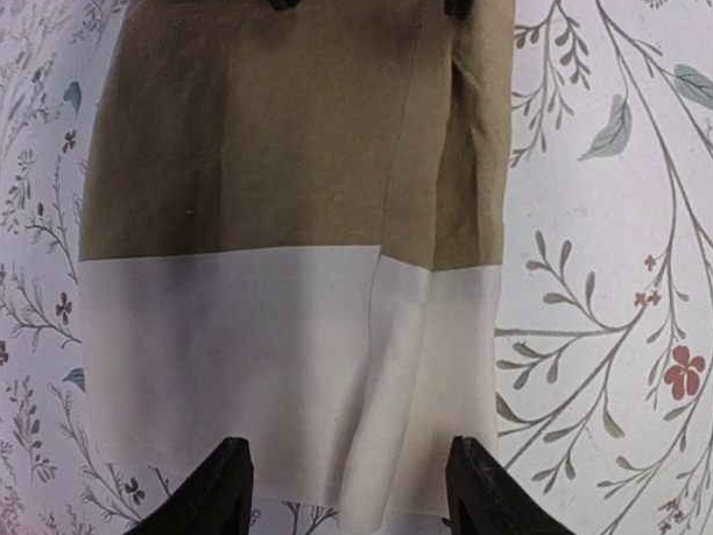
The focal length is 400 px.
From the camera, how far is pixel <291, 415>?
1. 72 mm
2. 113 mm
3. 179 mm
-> 2
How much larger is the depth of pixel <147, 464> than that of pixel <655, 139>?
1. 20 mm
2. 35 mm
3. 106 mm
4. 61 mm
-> 2
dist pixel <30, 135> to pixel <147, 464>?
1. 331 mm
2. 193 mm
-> 2
